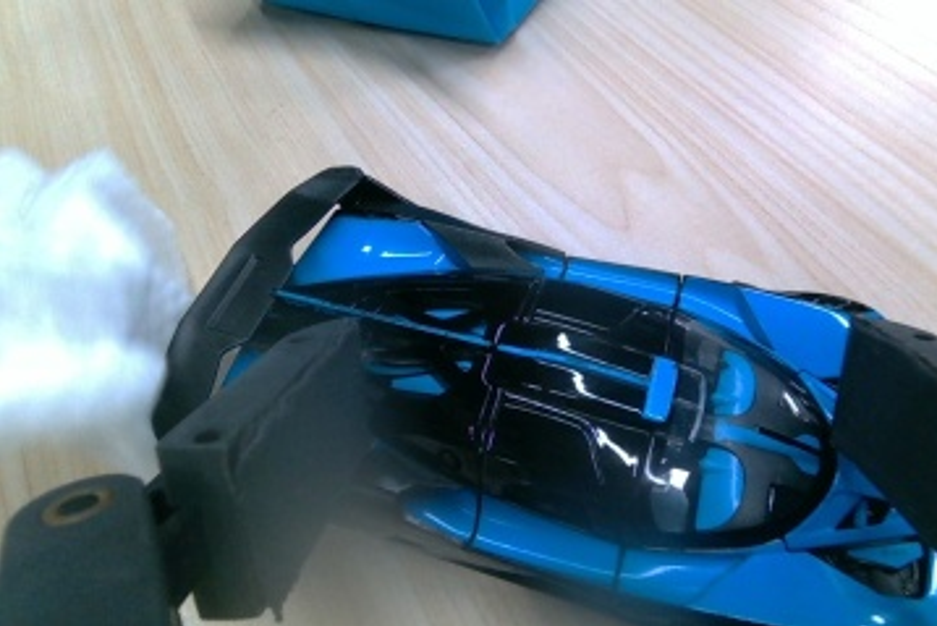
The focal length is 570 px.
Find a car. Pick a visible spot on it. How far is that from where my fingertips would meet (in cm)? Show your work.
Where the fingertips would meet: pixel (596, 346), depth ≈ 11.2 cm
Car: pixel (603, 394), depth ≈ 9.3 cm
Ahead = object depth − fingertip depth = 9.3 − 11.2 = -1.9 cm
Right of the fingertips ≈ 0.0 cm
Down from the fingertips ≈ 0.7 cm
Distance = √(ahead² + right² + down²) = √((-1.9)² + 0.0² + 0.7²) = 2.0 cm
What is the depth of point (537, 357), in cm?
9.6
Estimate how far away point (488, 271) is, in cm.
11.5
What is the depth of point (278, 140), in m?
0.182
